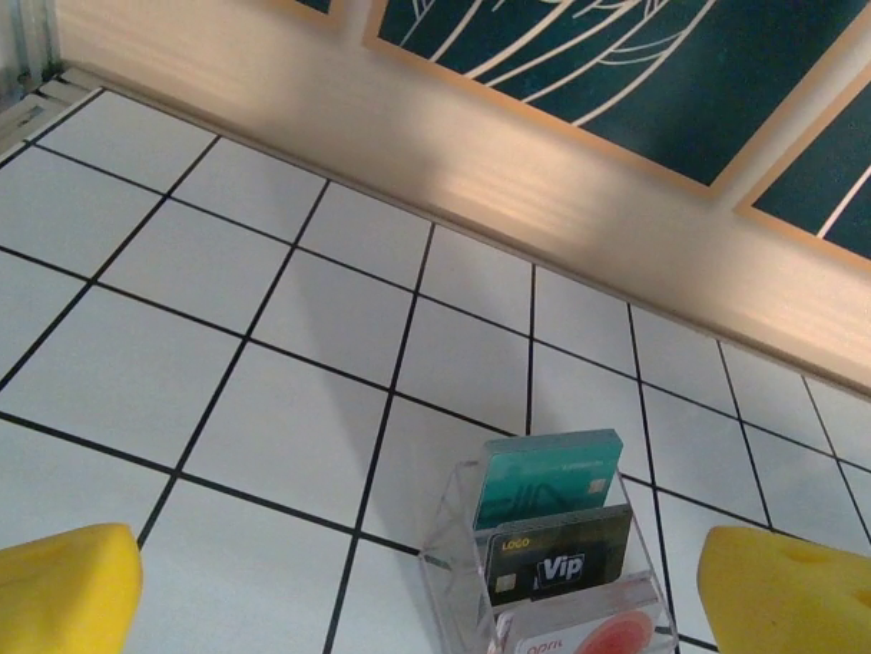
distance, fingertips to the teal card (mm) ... 212
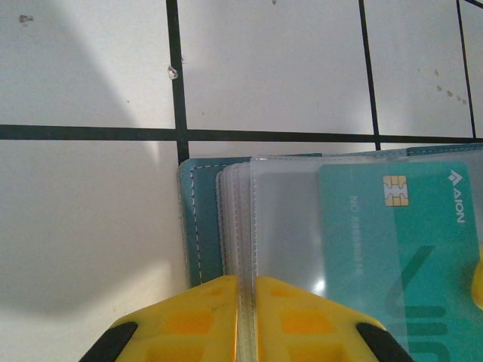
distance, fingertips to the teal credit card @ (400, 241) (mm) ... 58
